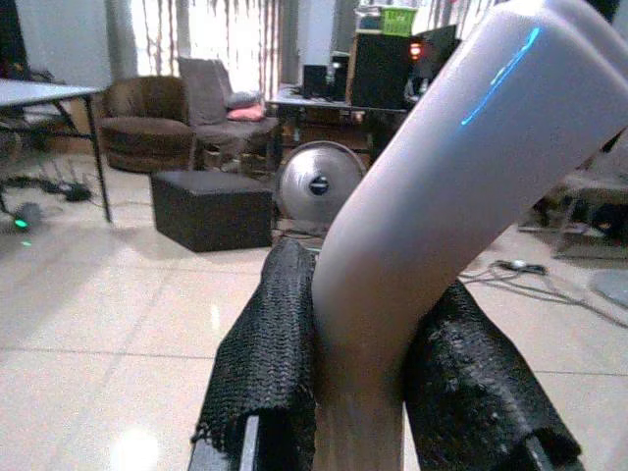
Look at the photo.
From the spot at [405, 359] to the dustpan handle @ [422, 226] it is 2.5 centimeters.
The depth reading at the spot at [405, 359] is 7.0 centimeters.
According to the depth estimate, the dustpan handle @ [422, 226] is 6.1 centimeters from the camera.
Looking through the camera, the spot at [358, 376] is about 7.2 centimeters away.
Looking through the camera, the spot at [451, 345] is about 6.0 centimeters away.
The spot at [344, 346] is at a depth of 7.1 centimeters.
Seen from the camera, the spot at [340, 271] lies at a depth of 6.8 centimeters.
